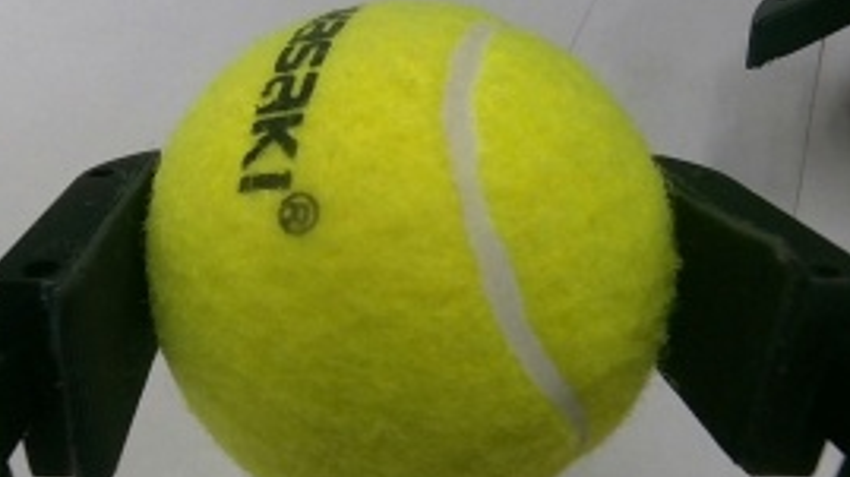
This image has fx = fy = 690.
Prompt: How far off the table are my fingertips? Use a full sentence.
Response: The tool tip's height over the table is 72 millimeters.

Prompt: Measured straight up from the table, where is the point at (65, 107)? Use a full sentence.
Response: Measured up from the table, the point at (65, 107) is at 0 millimeters.

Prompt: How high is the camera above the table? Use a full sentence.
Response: The camera is 169 millimeters above the table.

